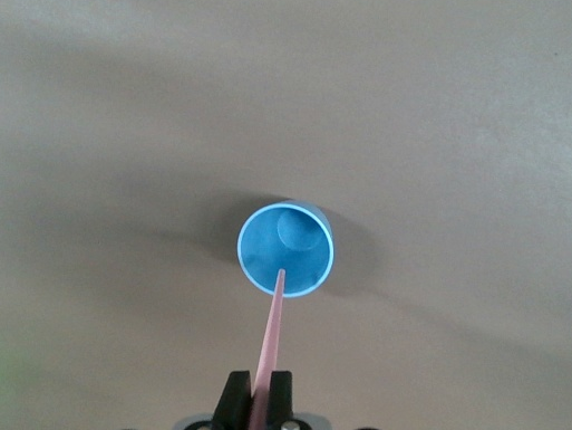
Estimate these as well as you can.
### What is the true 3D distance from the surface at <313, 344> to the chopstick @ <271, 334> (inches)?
11.3

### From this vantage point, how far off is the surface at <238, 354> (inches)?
19.2

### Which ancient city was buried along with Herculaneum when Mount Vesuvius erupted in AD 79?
Pompeii

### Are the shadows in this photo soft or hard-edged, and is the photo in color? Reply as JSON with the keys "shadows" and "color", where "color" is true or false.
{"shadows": "soft", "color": true}

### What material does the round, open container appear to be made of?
Probably plastic

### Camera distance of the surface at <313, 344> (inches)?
18.5

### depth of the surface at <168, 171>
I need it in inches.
18.4

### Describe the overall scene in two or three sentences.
A blue cup sits upright on a plain greyish-beige surface, seen from above. A black gripper at the bottom edge holds a thin, tapered pink stick whose tip reaches the near rim of the cup. Nothing else is on the surface.

